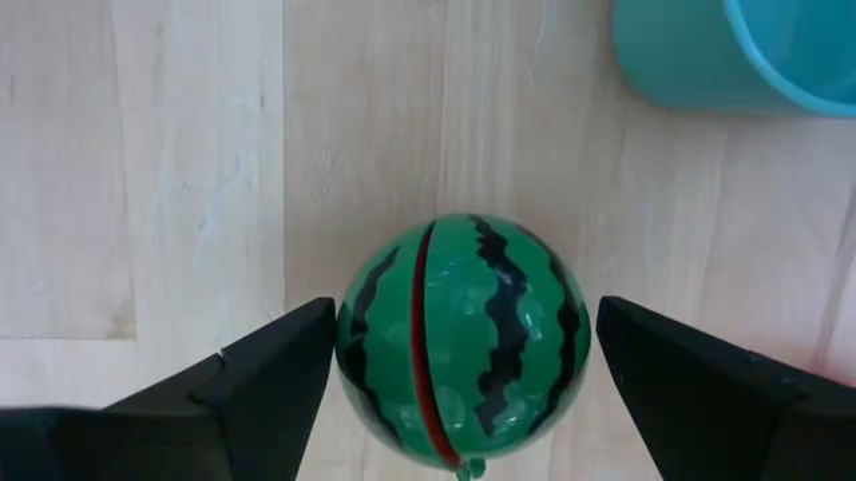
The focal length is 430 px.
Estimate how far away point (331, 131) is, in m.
0.13
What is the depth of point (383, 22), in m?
0.13
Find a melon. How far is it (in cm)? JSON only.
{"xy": [460, 340], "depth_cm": 8.8}
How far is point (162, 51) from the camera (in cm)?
12.5
